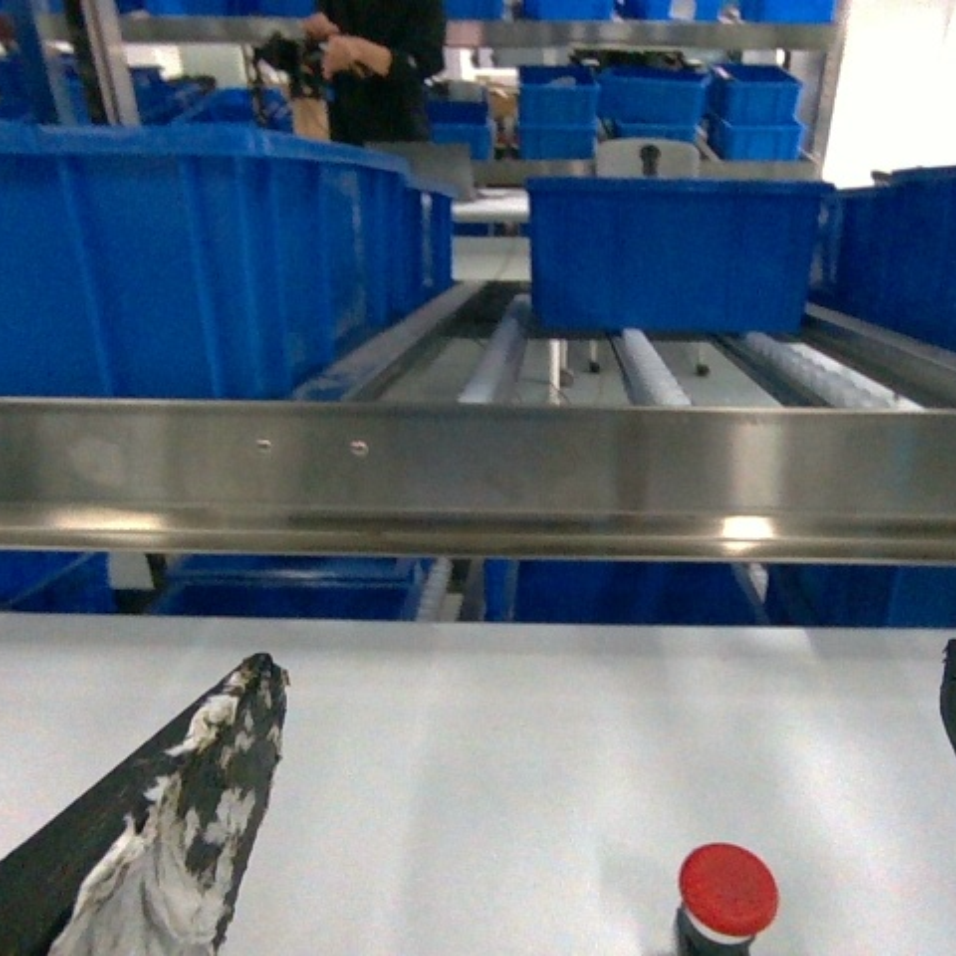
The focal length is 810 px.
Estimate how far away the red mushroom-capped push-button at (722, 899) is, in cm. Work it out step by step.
Physical span ≈ 3.7 cm
Endpoints: (680, 899), (777, 899)
Span in pixels = 777 - 680 = 97 px
Depth = focal length · physical span / span in pixels = 810 · 3.7 / 97 = 30.9 cm
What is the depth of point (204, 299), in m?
0.455
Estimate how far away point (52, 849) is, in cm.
6.7
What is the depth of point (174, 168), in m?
0.427
